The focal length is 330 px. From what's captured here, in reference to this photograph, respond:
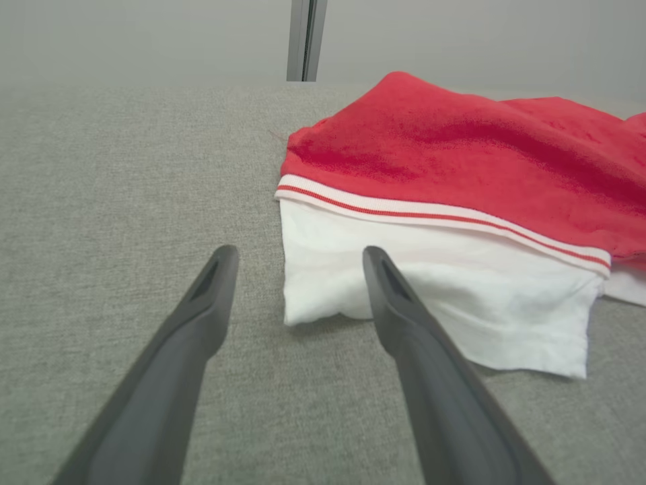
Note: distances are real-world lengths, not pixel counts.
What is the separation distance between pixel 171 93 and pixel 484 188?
269 millimetres

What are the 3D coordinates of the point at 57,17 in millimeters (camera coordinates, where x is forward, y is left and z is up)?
(480, 422, 359)

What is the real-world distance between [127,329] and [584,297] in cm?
19.2

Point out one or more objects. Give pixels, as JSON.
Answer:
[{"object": "white sleeve", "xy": [420, 283]}]

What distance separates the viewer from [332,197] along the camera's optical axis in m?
0.188

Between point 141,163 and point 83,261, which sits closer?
point 83,261

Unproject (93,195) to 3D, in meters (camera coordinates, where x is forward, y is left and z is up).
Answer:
(0.176, 0.127, 0.026)

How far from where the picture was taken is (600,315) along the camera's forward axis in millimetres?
164

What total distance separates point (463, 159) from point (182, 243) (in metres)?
0.159

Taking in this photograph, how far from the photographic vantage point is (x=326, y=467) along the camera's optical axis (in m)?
0.108

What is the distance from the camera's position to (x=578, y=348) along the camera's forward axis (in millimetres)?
141

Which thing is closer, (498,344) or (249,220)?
(498,344)

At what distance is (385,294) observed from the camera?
0.277 ft

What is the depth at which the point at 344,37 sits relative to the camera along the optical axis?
614mm

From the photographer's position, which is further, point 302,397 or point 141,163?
point 141,163

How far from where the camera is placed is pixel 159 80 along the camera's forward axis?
578 millimetres

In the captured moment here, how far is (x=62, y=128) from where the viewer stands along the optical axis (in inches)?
8.87

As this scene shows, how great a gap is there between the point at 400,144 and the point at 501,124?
0.056m
